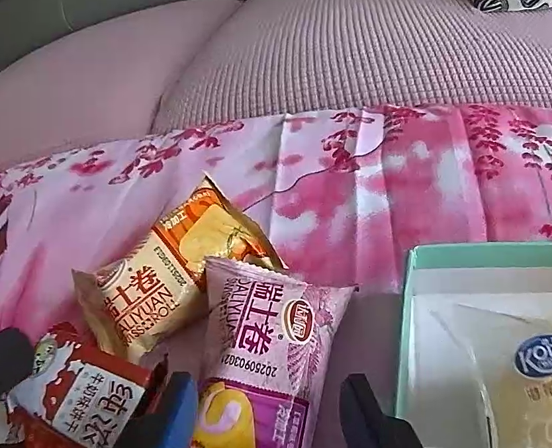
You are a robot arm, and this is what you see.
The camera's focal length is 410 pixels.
Question: Point x=264, y=10 — depth in millimeters?
Answer: around 516 mm

Question: Camera distance of point x=286, y=208 in millimeters?
Answer: around 226 mm

Question: What is the distance between the camera and point x=325, y=402 in millimeters?
Answer: around 147 mm

Question: In terms of distance from the camera, does point x=386, y=37 exceed point x=117, y=265? Yes or no?
Answer: yes

Question: In this image, is point x=378, y=302 over 70 mm away from the camera? Yes or no?
Answer: yes

Question: What depth would a depth sensor at the camera report for point x=483, y=1 in millimeters?
Answer: around 351 mm

